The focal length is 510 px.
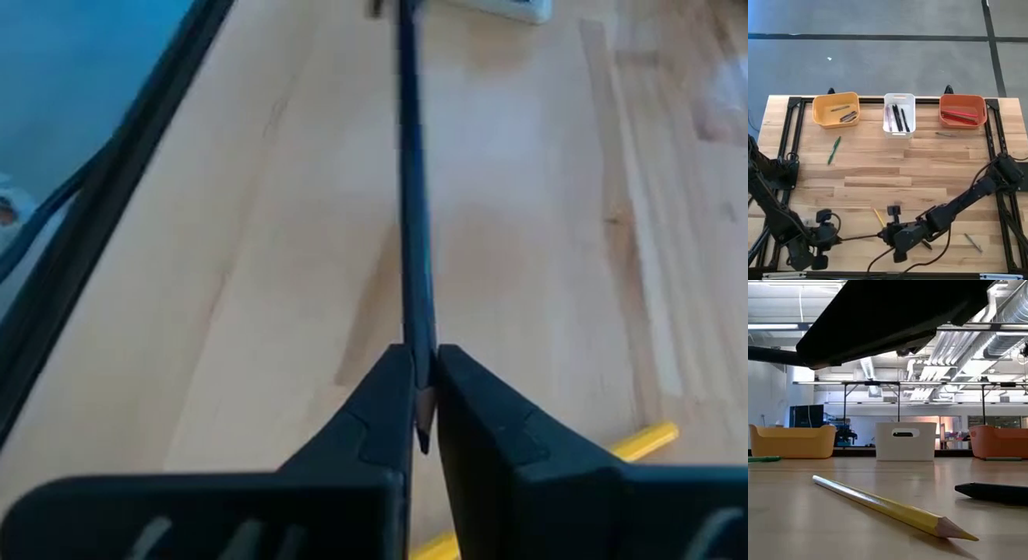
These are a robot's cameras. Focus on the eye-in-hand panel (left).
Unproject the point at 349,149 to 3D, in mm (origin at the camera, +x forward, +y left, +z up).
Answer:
(238, 11, 61)

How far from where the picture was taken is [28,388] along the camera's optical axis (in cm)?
16.9

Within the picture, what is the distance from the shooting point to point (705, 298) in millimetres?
215

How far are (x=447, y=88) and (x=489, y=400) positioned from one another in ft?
0.743

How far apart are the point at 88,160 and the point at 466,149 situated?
0.173m

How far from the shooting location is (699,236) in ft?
0.761

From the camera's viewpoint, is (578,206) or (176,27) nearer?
(578,206)

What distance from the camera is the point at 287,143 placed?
0.777ft

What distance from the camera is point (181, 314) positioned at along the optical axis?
0.617 ft

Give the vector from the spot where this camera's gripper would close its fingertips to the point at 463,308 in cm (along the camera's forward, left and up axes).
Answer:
(9.2, -2.4, 0.7)

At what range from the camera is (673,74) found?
295 millimetres

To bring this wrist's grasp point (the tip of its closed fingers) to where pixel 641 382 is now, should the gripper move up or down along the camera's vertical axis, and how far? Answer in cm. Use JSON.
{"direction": "down", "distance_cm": 2.1}

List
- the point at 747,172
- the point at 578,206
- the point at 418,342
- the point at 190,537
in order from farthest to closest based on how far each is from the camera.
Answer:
the point at 747,172, the point at 578,206, the point at 418,342, the point at 190,537

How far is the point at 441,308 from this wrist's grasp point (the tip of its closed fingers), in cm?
9.3

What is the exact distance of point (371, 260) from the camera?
0.684 feet

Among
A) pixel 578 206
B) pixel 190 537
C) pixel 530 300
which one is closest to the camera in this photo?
pixel 190 537

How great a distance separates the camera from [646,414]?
7.28 inches

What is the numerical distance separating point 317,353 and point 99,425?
0.075 metres

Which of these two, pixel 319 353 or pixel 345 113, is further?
pixel 345 113

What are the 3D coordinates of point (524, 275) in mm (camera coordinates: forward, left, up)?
(212, -63, 2)

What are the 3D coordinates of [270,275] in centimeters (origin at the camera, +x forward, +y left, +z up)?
(20.0, 4.1, 0.2)

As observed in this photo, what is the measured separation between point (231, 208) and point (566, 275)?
0.145 metres

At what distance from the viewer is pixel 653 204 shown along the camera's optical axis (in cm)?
24.0

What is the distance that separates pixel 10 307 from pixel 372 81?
193 mm

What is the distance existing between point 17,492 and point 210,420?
0.192 feet

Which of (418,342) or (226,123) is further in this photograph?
(226,123)

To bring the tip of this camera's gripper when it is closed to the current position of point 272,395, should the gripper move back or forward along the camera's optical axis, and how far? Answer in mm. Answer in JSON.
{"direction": "forward", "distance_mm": 67}
